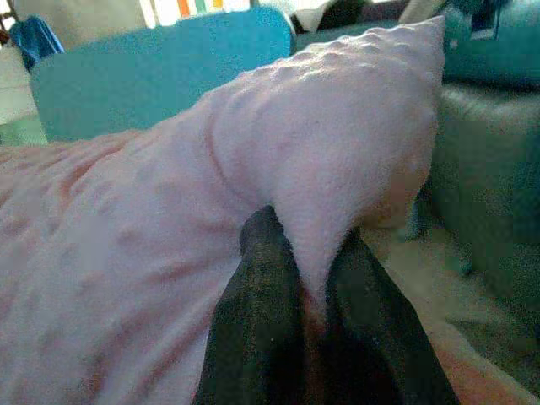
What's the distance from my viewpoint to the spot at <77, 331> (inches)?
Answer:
approx. 3.6 inches
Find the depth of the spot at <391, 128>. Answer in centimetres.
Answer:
approx. 9.0 centimetres
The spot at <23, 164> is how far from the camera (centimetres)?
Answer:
approx. 20.6 centimetres
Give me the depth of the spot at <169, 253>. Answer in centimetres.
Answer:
approx. 9.9 centimetres
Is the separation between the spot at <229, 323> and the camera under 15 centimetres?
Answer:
yes
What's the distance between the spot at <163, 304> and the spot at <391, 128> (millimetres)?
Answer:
approx. 77 millimetres
